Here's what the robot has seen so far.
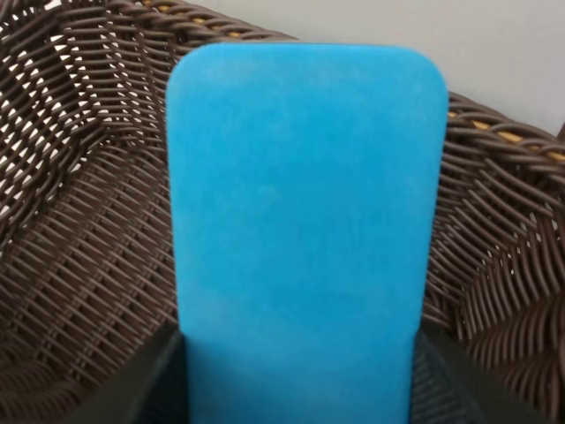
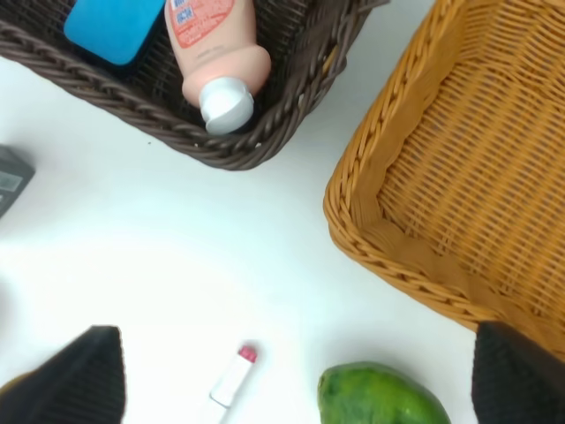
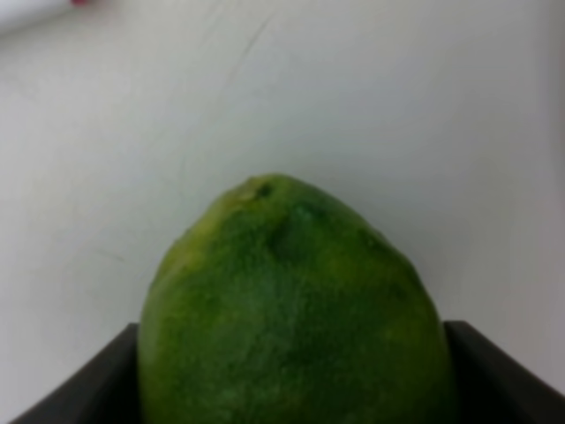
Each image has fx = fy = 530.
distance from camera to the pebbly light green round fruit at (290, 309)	8.3 centimeters
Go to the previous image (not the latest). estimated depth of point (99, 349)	10.5 centimeters
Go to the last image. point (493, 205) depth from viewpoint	14.4 centimeters
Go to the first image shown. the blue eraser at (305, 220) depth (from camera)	10.0 centimeters
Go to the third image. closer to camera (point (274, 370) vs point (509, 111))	point (274, 370)
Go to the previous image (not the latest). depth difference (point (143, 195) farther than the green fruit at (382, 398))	6.5 centimeters
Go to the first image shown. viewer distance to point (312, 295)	10.4 centimeters
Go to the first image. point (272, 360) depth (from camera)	10.8 centimeters
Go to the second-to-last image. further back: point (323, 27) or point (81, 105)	point (81, 105)
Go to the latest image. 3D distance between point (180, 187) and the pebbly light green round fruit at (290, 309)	5.5 centimeters
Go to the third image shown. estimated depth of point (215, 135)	12.4 centimeters
